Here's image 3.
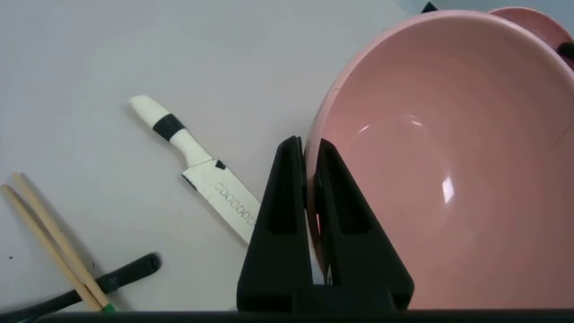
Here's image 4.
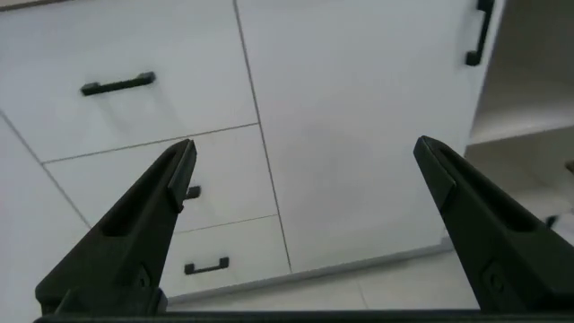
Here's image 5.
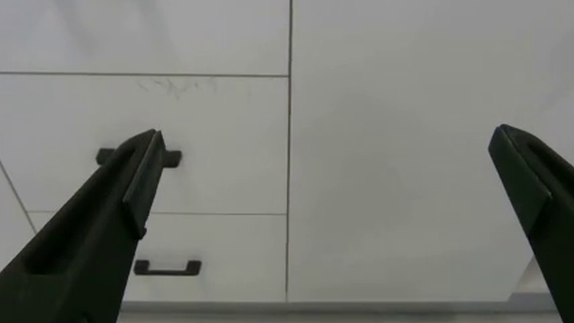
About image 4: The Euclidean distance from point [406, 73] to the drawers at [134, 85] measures 42.1 centimeters.
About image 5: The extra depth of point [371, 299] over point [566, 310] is 64.8 centimeters.
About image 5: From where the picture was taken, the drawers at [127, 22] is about 46.1 centimeters away.
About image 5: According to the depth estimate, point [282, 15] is 45.3 centimeters from the camera.
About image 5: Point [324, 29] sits 46.1 centimeters from the camera.
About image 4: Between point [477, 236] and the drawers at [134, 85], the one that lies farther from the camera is the drawers at [134, 85].
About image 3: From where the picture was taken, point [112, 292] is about 27.2 centimeters away.
